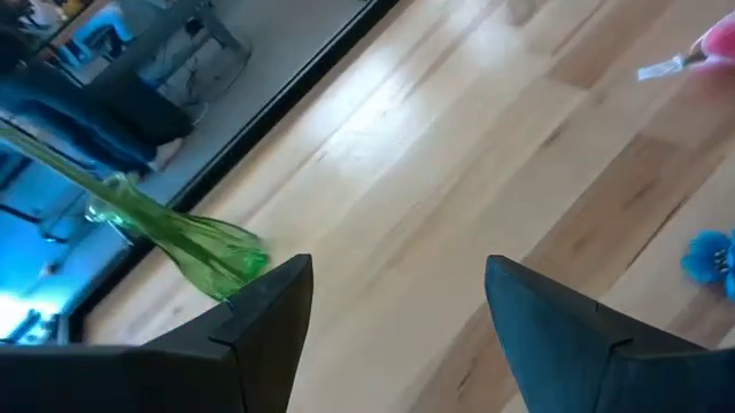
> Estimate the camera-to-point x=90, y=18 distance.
Around 279.6 centimeters.
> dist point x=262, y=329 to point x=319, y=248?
Around 24.0 centimeters.
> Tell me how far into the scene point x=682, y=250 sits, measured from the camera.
Around 18.6 centimeters.
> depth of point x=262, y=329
Around 6.7 centimeters.
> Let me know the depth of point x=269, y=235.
Around 34.5 centimeters.
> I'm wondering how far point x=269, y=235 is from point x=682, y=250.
Around 29.7 centimeters.
